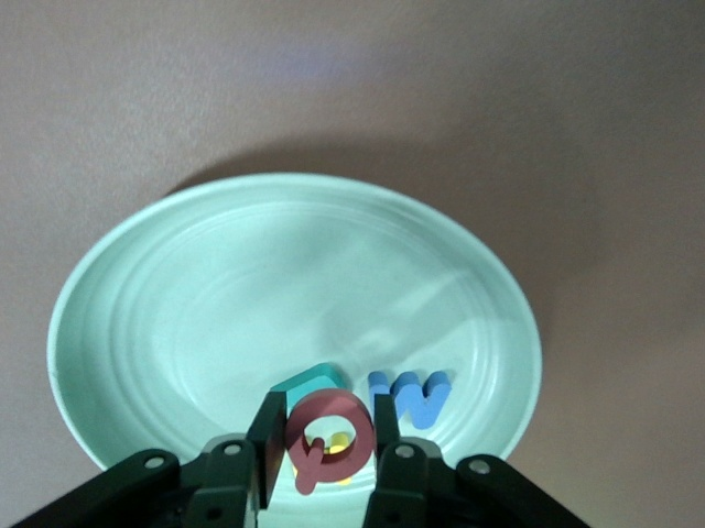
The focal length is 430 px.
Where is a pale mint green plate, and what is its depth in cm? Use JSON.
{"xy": [246, 281], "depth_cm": 17.6}
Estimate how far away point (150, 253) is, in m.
0.163
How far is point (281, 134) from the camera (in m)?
0.153
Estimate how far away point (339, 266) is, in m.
0.174
